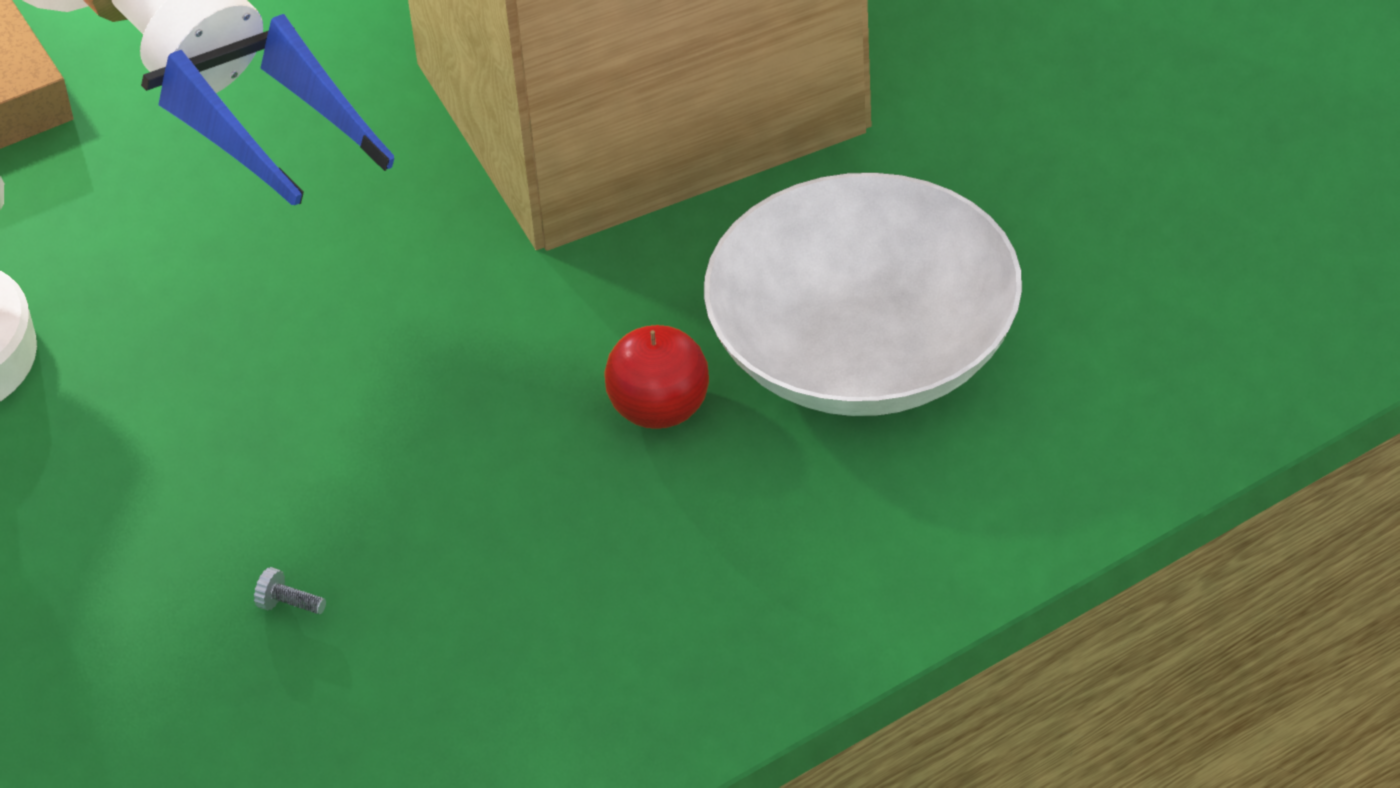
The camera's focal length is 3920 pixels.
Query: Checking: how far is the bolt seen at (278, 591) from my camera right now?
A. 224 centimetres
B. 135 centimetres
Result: A.
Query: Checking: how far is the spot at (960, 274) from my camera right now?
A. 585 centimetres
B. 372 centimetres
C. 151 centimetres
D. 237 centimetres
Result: D.
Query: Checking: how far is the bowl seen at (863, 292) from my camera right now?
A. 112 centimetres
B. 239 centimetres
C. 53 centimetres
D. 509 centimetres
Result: B.
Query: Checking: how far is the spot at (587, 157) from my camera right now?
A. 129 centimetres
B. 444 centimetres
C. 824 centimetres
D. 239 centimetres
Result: D.
